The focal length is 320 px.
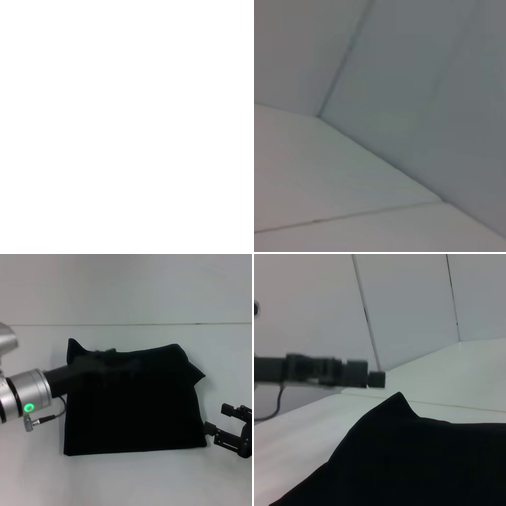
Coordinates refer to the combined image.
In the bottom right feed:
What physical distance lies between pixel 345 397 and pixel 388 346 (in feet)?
0.997

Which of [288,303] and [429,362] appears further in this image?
[429,362]

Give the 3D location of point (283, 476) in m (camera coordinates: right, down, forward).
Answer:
(-0.139, 0.139, 0.466)

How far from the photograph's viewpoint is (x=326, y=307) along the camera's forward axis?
934mm

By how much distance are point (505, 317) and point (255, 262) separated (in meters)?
0.772

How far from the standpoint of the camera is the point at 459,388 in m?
0.679

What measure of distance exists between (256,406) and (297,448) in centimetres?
37.7

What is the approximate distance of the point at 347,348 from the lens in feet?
3.229

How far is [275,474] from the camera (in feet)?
1.577

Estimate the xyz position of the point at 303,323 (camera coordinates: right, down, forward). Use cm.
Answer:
(-21.4, -15.9, 90.8)

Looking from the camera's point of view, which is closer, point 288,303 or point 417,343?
point 288,303

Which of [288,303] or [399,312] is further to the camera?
[399,312]

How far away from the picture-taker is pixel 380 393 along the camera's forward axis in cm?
78.7

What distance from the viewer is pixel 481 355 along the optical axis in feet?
3.076

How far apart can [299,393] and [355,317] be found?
28.3cm

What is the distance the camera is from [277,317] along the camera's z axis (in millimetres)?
872

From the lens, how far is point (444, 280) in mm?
1151
